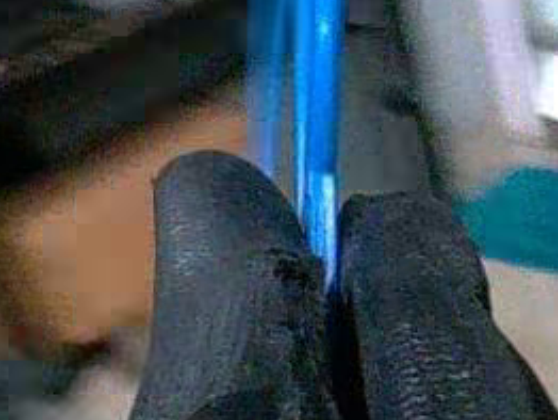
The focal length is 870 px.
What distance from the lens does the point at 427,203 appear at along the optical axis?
0.095 meters

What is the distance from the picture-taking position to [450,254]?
84 millimetres

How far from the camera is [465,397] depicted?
6.5cm

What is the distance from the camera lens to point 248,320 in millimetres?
68

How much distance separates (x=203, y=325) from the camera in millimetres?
69

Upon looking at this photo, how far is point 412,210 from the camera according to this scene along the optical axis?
93 mm

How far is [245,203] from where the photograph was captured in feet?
0.282

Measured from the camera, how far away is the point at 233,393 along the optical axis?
63 millimetres

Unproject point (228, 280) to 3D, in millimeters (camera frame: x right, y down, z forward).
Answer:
(-4, 6, 73)

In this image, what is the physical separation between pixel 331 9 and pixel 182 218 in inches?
1.29

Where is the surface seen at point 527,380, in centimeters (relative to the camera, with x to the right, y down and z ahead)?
(2.0, 1.3, 7.0)

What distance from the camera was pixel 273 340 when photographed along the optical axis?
0.217 ft

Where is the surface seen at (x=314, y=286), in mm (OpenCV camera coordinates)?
(3, 6, 74)
